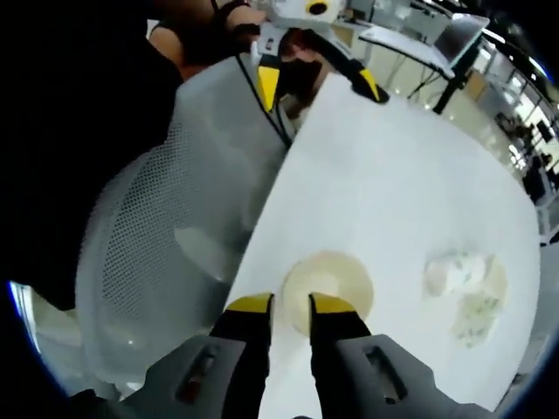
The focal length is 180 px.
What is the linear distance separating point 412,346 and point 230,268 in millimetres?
306

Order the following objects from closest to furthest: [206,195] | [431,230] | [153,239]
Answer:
1. [153,239]
2. [206,195]
3. [431,230]

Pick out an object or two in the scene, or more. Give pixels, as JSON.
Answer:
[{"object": "mesh chair", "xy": [166, 217]}]

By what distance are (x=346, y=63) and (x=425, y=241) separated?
28.6 centimetres

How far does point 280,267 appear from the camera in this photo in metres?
0.227

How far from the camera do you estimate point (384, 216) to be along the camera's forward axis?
24.9 centimetres

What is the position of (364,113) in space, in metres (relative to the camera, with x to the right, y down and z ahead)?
(0.166, -0.216, 0.337)

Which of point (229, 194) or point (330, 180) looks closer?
point (229, 194)

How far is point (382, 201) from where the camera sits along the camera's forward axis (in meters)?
0.258

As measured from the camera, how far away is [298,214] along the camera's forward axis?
253 mm

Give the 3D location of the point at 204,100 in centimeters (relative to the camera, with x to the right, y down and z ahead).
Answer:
(-9.7, -13.0, 17.3)

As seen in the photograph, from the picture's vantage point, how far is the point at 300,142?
0.302 meters

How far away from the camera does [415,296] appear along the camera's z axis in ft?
0.663

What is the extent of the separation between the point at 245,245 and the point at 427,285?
0.287m

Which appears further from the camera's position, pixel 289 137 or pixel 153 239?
pixel 289 137

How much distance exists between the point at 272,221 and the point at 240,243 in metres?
0.063

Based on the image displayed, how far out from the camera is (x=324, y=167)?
282 millimetres

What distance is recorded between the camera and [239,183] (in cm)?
25.2
